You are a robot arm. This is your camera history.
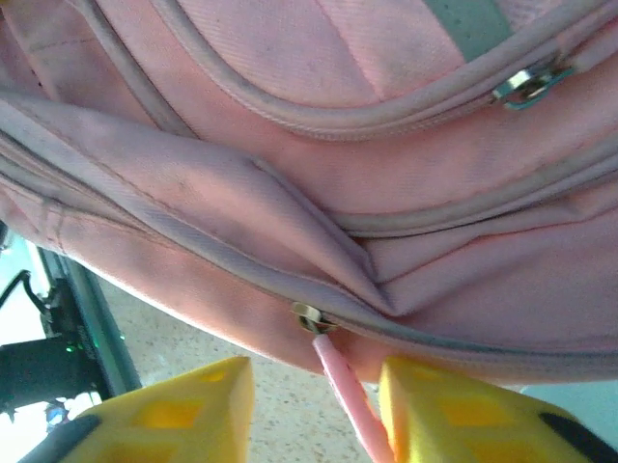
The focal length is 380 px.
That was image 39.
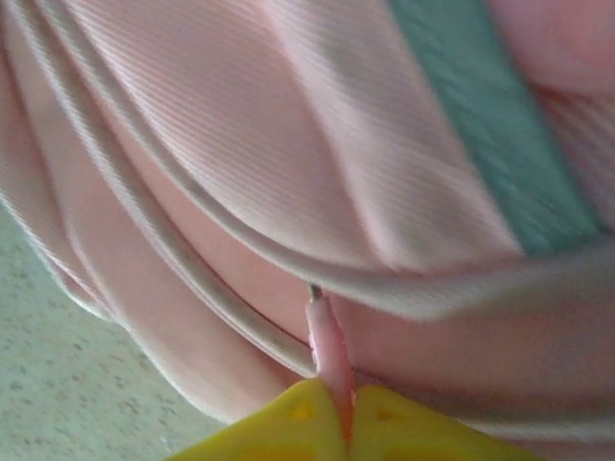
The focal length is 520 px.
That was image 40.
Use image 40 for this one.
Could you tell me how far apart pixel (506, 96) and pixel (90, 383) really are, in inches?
9.1 in.
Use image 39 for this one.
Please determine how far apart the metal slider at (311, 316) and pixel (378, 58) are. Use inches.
2.4 in.
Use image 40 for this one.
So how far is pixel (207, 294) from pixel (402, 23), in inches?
2.8 in.
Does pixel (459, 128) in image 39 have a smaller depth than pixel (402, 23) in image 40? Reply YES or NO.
NO.
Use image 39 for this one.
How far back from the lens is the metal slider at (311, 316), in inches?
3.5 in.
